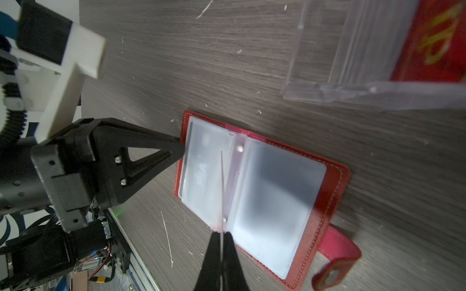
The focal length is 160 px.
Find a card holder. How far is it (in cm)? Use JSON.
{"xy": [285, 186], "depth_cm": 12.2}
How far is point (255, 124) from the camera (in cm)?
13.8
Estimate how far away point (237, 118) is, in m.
0.149
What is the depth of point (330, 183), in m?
0.106
